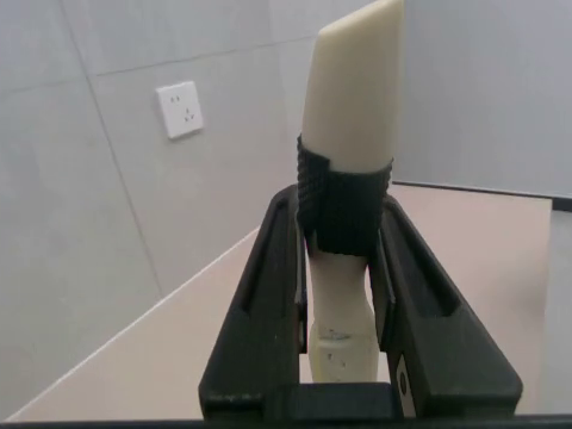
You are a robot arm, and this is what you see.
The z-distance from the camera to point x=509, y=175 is 1.980 meters.
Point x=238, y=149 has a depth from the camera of 0.870 meters.
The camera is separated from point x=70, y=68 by 0.544 meters.
